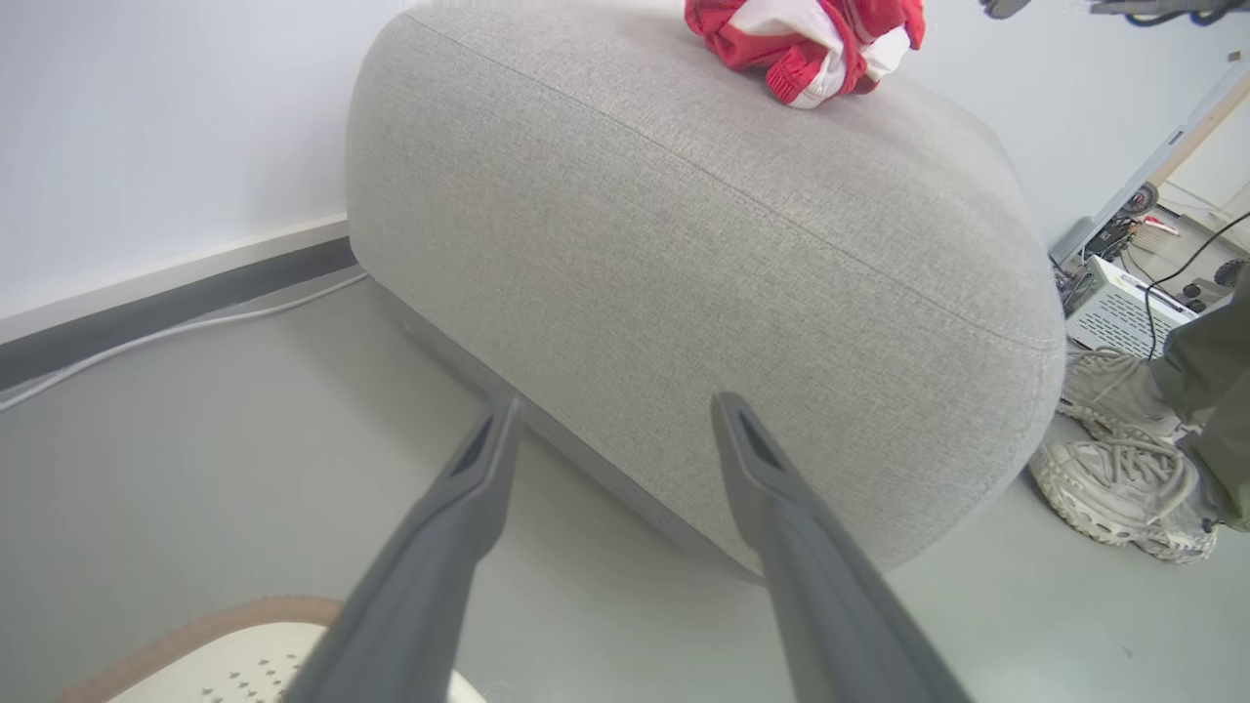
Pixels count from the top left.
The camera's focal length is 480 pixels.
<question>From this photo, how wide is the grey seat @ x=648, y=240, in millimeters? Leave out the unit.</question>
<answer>329</answer>
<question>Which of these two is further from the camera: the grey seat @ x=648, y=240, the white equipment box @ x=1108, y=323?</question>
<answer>white equipment box</answer>
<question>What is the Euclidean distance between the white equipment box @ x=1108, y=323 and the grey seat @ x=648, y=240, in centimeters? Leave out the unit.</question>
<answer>127.3</answer>
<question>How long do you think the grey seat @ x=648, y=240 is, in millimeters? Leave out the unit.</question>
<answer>516</answer>
